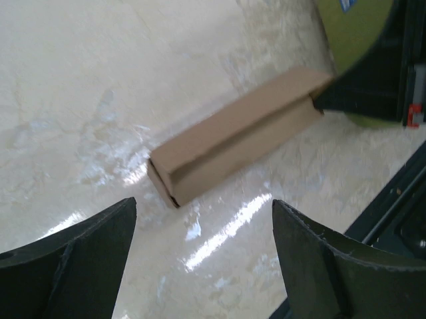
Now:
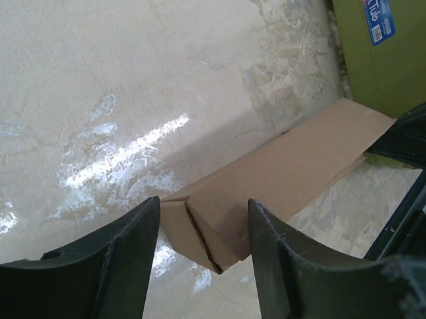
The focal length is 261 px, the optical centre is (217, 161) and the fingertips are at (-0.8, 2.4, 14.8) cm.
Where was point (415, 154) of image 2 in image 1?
[357, 104]
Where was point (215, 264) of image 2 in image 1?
[172, 199]
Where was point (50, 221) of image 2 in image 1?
[74, 186]
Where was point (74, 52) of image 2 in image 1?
[82, 63]
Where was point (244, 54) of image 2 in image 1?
[223, 41]
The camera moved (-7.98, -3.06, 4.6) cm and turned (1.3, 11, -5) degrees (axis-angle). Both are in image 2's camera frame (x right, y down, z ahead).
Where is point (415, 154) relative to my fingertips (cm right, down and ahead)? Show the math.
Match in image 1: (357, 104)
Lens distortion: small
Corrected for the turn = (357, 104) rotated by (-1.3, -11, 5) degrees = (301, 124)
Parallax in x = 301 − 415 = -114 px
Pixels from centre = 301 − 217 = 84 px
Depth = (focal length × move right − pixels from centre × move ahead) ÷ parallax = (261 × (-7.98) − 84 × 4.6) ÷ (-114) = (-2082.78 − 386.4) ÷ (-114) = -2469.18 ÷ (-114) = 21.7 cm
Right of the camera ≈ 16.8 cm
Down from the camera ≈ -0.6 cm
Offset = (right, down, depth) − fingertips = (16.8, -0.6, 21.7) − (-0.8, 2.4, 14.8) = (17.6, -3.0, 6.9) cm
Would the fingertips close on that exact spot? no
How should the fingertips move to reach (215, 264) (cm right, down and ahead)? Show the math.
Match in image 1: (172, 199)
Lens distortion: small
Corrected for the turn = (172, 199) rotated by (-1.3, -11, 5) degrees = (114, 201)
Parallax in x = 114 − 215 = -101 px
Pixels from centre = 114 − 217 = -103 px
Depth = (focal length × move right − pixels from centre × move ahead) ÷ parallax = (261 × (-7.98) − (-103) × 4.6) ÷ (-101) = (-2082.78 − (-473.8)) ÷ (-101) = -1608.98 ÷ (-101) = 15.9 cm
Right of the camera = (x − centre x) × depth ÷ focal length = (215 − 217) × 15.9 ÷ 261 = -0.1 cm
Down from the camera = (y − centre y) × depth ÷ focal length = (264 − 161) × 15.9 ÷ 261 = 6.3 cm
Offset = (right, down, depth) − fingertips = (-0.1, 6.3, 15.9) − (-0.8, 2.4, 14.8) = (0.7, 3.9, 1.1) cm
Would the fingertips close on that exact spot? no
